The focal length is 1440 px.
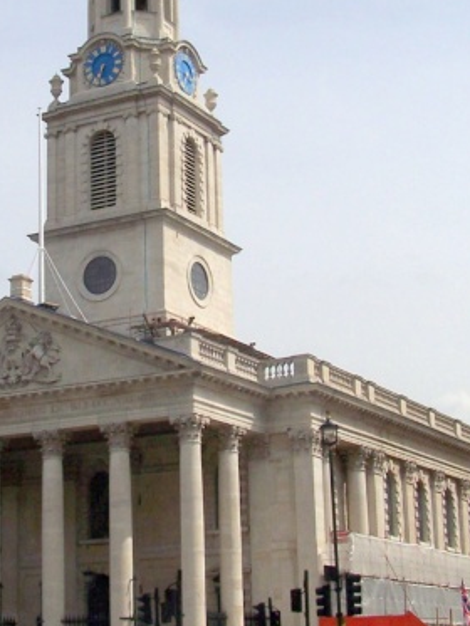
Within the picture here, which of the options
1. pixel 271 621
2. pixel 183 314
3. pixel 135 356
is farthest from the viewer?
pixel 183 314

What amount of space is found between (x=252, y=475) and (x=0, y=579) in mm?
12095

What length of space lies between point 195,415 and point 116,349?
4567 millimetres

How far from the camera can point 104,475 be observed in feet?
211

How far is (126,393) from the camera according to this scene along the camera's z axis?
58238mm

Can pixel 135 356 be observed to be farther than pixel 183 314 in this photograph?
No

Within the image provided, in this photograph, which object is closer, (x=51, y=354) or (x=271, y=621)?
(x=271, y=621)

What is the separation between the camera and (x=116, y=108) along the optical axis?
232 ft

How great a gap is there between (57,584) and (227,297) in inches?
813

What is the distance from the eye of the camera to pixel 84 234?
6958 cm

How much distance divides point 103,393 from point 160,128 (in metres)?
16.4

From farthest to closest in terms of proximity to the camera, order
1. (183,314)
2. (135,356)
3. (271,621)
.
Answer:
(183,314) > (135,356) > (271,621)

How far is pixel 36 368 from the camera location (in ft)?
197

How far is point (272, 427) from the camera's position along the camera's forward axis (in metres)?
61.8

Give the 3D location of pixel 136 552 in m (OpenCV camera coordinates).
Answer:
(-4.27, 10.42, 62.69)

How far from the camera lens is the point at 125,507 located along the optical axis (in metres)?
57.3

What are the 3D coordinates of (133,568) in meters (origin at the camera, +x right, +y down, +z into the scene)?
(-4.23, 10.60, 60.00)

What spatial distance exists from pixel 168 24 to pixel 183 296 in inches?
607

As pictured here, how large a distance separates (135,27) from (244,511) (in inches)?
1033

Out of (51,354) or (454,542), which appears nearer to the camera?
(51,354)

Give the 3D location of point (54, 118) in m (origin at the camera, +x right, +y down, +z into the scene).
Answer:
(-9.11, -9.84, 72.20)

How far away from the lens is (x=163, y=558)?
62.3 metres

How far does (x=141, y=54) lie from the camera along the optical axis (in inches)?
2834
